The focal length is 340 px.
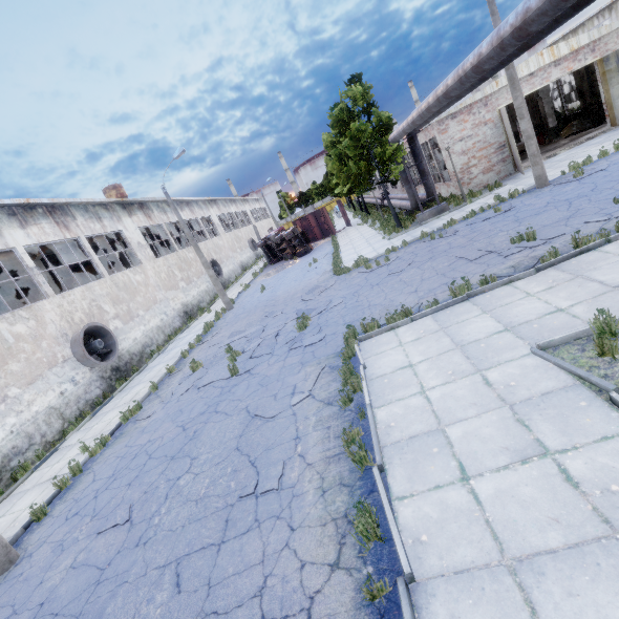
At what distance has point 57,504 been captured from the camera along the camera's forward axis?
339 inches

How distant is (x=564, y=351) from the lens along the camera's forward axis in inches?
220

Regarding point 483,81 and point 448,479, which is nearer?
point 448,479

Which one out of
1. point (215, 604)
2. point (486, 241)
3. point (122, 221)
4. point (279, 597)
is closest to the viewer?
point (279, 597)

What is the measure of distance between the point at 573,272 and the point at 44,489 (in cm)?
1513

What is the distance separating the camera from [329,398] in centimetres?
743

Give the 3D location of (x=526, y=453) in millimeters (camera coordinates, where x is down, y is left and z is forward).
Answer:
(1772, -2667, 4286)

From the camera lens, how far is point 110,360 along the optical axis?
16.4 m

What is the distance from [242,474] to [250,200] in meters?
61.2

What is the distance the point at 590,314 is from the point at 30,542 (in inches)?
490

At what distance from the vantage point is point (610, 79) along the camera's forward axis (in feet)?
61.8

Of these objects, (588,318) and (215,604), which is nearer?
(215,604)

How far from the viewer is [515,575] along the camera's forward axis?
328cm

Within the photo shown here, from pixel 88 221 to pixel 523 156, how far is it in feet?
99.8

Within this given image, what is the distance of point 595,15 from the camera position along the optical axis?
106 ft

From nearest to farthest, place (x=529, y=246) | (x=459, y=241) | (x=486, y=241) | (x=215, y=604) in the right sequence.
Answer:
1. (x=215, y=604)
2. (x=529, y=246)
3. (x=486, y=241)
4. (x=459, y=241)

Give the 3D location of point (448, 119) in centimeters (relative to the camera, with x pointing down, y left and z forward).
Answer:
(-1168, -846, 2044)

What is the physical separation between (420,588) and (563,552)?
1.39m

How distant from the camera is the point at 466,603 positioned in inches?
127

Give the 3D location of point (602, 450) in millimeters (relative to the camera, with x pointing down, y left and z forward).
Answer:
(1588, -3312, 3954)

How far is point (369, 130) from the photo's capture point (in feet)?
63.5

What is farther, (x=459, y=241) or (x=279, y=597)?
(x=459, y=241)

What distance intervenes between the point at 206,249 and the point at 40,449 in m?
24.6
